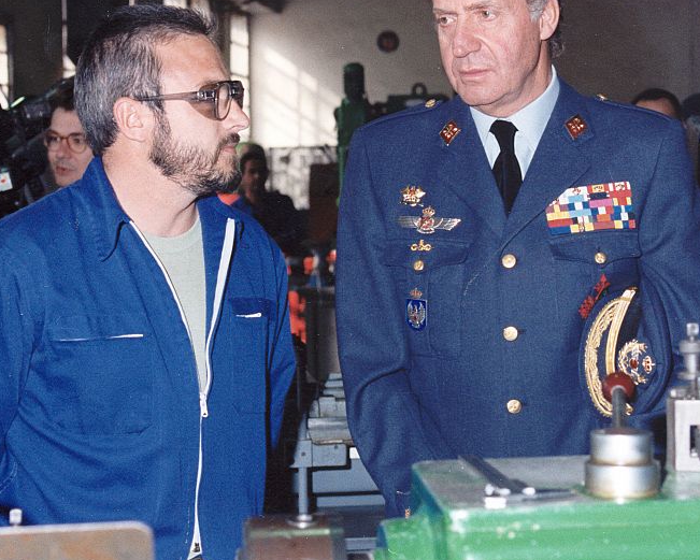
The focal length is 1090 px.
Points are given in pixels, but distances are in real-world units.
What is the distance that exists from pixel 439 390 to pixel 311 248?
4038 millimetres

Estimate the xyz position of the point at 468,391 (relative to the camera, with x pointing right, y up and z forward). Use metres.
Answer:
(0.16, -0.15, 1.48)

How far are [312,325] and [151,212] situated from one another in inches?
53.0

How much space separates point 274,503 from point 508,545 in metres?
1.52

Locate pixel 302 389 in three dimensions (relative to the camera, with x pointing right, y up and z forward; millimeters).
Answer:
(-122, -285, 2853)

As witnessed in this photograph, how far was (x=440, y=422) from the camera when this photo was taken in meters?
1.50

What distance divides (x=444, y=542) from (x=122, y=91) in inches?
44.1

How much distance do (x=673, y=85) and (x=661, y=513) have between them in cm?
1058

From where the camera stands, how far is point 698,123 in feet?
9.46

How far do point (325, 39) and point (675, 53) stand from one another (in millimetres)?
3487

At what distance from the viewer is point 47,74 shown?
8301 millimetres

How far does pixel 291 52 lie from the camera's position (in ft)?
36.2

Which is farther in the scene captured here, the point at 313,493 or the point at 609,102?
the point at 313,493

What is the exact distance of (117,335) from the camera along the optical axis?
1.55m

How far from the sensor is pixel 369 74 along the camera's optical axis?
1083 centimetres

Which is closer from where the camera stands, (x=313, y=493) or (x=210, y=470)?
(x=210, y=470)

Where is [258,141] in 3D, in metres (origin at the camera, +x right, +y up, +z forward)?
(-0.92, 1.40, 11.07)

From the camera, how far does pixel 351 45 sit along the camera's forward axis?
1092cm

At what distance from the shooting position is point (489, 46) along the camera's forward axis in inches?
56.7

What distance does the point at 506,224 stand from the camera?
148 centimetres
